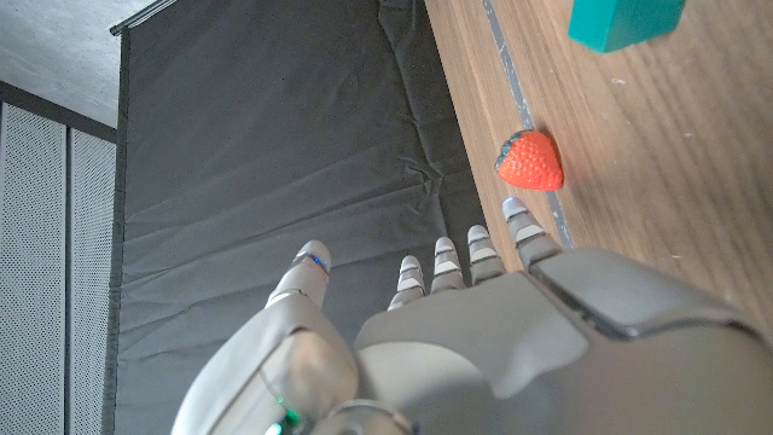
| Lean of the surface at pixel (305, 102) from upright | 1° |
